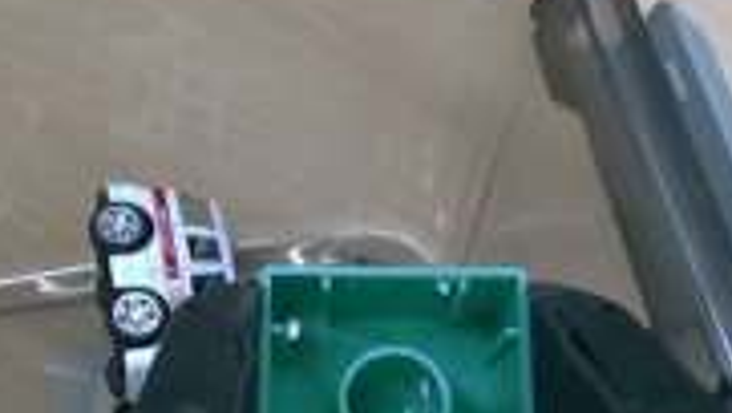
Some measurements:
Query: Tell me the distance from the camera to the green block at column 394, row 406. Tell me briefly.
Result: Somewhere near 9.7 centimeters.
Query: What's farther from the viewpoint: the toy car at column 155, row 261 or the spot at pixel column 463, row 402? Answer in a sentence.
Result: The toy car at column 155, row 261, it's more distant.
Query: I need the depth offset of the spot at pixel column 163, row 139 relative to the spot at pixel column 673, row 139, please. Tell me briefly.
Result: Just about 10.4 centimeters.
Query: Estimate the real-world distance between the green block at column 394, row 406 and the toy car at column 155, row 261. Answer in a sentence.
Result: I get 15.2 centimeters.
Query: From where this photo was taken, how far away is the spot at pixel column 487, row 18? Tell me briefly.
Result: 20.9 centimeters.
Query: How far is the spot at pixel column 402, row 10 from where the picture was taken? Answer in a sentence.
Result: Its depth is about 21.9 centimeters.
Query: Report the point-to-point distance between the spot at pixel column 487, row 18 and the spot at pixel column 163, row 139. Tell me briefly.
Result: Approximately 10.4 centimeters.
